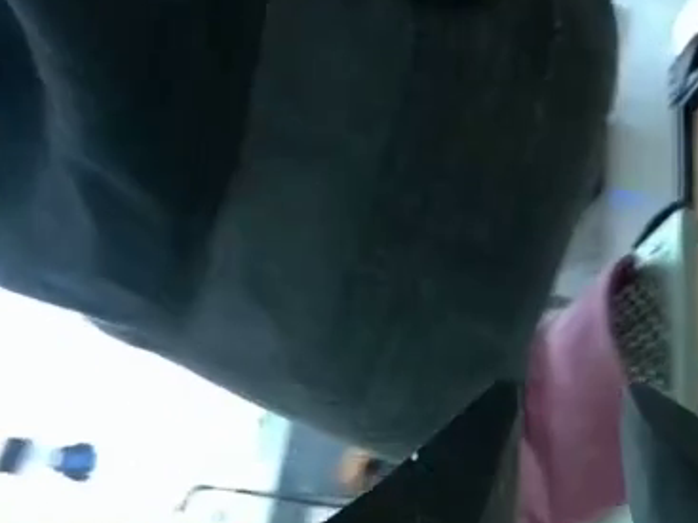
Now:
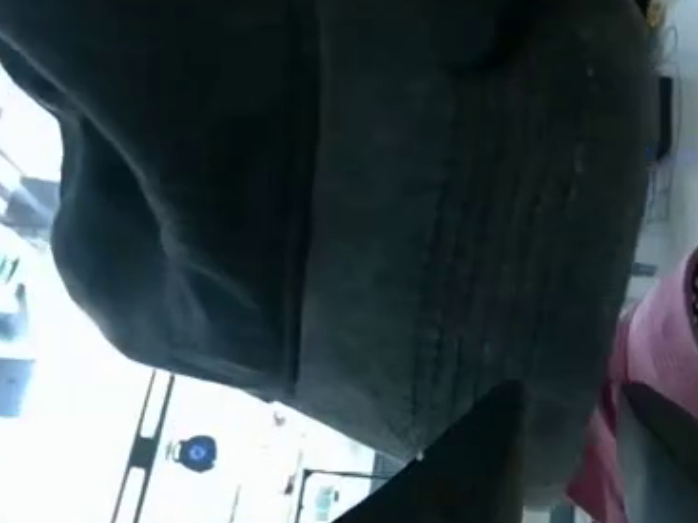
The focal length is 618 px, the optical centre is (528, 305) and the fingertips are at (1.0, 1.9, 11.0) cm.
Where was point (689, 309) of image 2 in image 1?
[609, 319]
